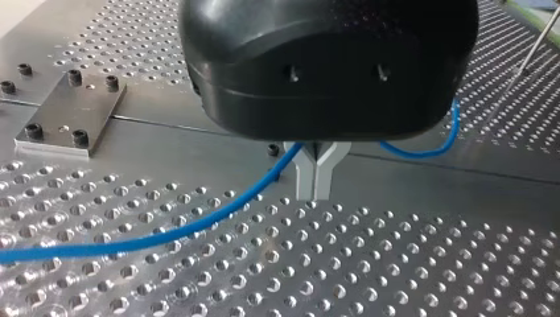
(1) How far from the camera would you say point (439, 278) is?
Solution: Around 10.4 in.
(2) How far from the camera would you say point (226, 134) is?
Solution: Around 13.0 in.
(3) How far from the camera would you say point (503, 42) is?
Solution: Around 27.2 in.
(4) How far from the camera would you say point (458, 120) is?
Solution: Around 17.3 in.
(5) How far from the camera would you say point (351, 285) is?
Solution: Around 9.7 in.
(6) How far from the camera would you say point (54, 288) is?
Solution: Around 8.1 in.
